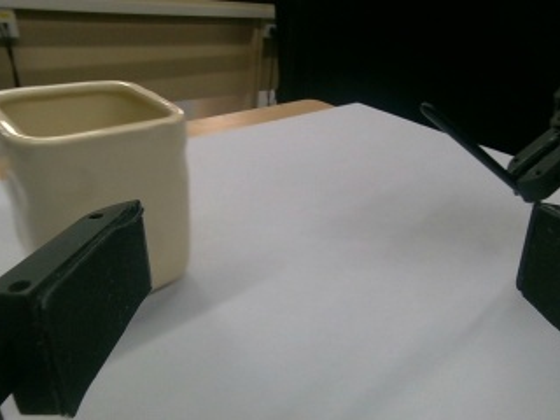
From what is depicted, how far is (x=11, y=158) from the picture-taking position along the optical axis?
162 millimetres

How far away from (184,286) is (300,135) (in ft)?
0.987

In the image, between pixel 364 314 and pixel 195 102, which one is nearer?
pixel 364 314

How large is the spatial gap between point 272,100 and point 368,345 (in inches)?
74.78

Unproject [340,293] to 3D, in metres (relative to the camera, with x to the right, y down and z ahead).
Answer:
(0.041, 0.056, 0.253)

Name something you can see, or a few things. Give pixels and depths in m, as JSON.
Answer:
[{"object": "cup", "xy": [88, 165], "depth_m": 0.168}]

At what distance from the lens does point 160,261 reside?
225 millimetres

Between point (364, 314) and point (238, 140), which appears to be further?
point (238, 140)

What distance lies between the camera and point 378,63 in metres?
1.125

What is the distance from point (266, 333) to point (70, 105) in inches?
6.84

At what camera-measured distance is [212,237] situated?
0.963 feet

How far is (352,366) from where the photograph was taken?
205mm

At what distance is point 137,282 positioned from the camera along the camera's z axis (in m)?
0.090

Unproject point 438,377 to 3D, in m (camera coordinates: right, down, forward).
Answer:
(0.087, 0.091, 0.203)

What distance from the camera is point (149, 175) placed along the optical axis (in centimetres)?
19.2

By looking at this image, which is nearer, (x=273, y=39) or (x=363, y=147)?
(x=363, y=147)

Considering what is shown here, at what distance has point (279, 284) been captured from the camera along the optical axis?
0.839 feet

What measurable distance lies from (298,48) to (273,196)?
4.129ft
